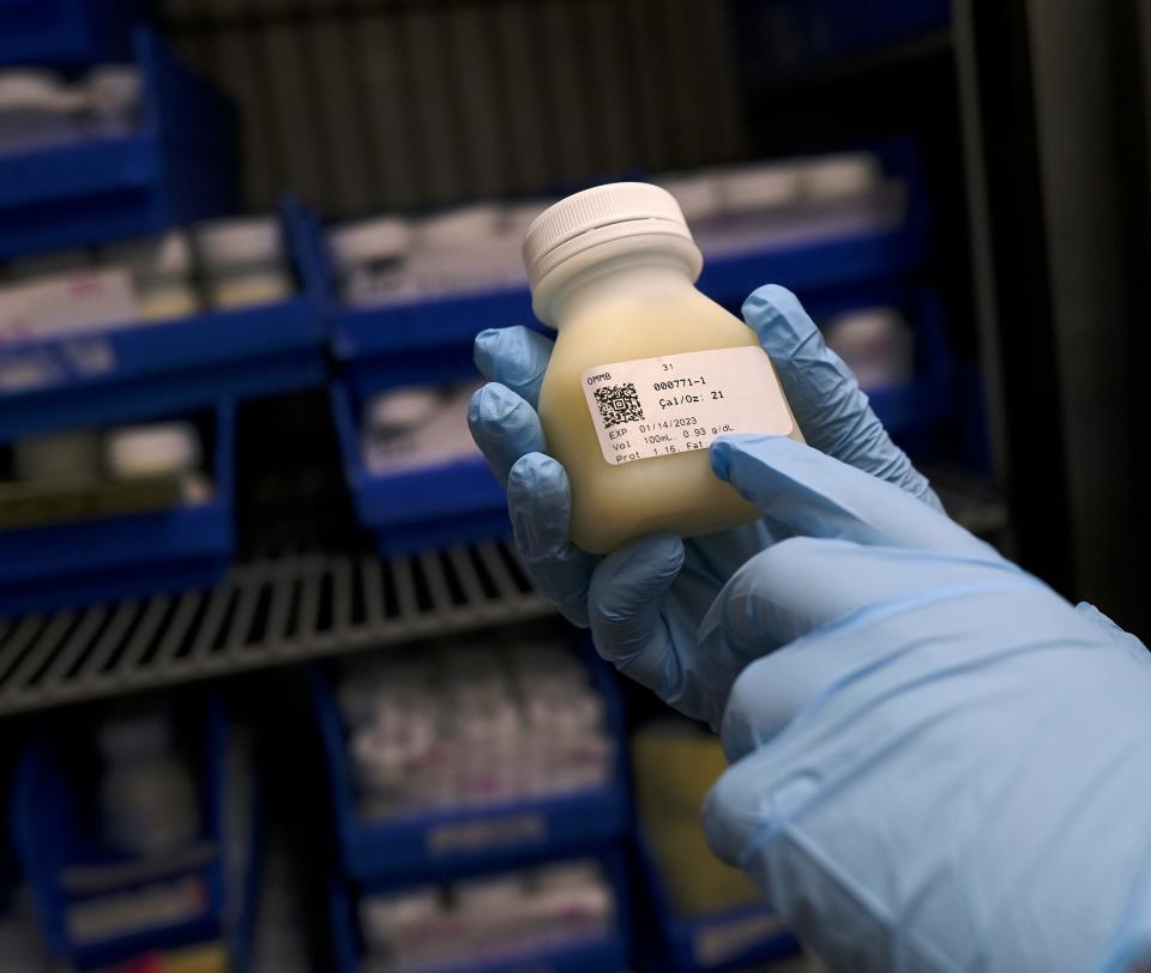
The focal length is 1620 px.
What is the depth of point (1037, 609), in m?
0.41
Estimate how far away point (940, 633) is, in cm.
40.1
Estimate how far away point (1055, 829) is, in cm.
37.6
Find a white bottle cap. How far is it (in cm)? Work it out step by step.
Pixel: (601, 224)
Endpoints: (524, 245), (679, 204)
Size in the image = √((679 - 524)² + (245 - 204)²) = 160 px
Physical size ≈ 4.3 cm
Distance from the camera = focal length × physical size / size in the image = 1620 × 4.3 / 160 = 43.5 cm
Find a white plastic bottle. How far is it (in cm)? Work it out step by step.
Pixel: (643, 369)
Endpoints: (600, 186), (682, 535)
Size in the image = √((682 - 600)² + (535 - 186)²) = 359 px
Physical size ≈ 9.4 cm
Distance from the camera = focal length × physical size / size in the image = 1620 × 9.4 / 359 = 42.4 cm
